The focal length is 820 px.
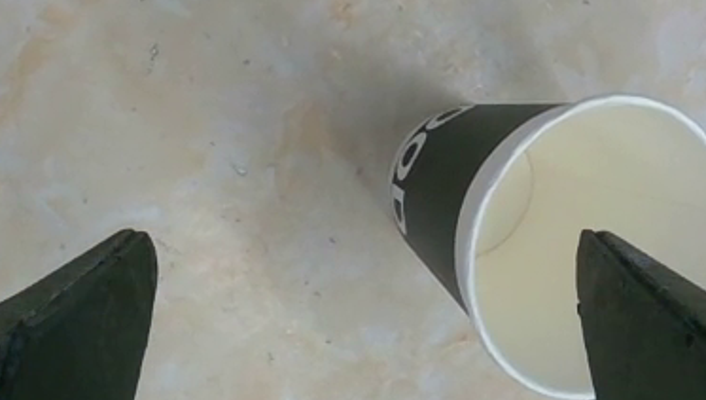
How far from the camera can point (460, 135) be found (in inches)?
10.56

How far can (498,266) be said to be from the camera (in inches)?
13.03

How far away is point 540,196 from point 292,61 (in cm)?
11.5

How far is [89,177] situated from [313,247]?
88mm

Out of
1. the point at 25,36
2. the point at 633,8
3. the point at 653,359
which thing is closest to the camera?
the point at 653,359

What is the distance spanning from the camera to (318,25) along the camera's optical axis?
12.05 inches

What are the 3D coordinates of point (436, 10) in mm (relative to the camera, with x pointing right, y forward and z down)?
(33, 318, -75)

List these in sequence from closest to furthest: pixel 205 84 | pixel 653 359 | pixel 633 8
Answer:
1. pixel 653 359
2. pixel 205 84
3. pixel 633 8

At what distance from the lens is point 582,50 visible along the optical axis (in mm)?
339

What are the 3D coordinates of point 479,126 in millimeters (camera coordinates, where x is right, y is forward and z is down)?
(41, 261, -24)

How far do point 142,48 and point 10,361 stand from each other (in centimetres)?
21.5

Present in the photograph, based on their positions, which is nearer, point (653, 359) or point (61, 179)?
point (653, 359)

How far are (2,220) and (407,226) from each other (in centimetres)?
14.3

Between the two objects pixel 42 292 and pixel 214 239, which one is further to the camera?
pixel 214 239

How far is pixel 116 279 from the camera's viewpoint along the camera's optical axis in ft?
0.418

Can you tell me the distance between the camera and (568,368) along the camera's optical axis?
0.247 m

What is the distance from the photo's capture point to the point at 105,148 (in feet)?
0.964

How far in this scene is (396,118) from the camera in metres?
0.322

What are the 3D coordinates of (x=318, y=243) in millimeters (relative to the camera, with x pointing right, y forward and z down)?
(-13, 323, 17)

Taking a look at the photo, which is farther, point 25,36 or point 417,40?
point 417,40

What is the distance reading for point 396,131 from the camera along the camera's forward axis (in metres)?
0.323

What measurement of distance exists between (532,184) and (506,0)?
7.6 centimetres

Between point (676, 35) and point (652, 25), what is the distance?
0.013 meters
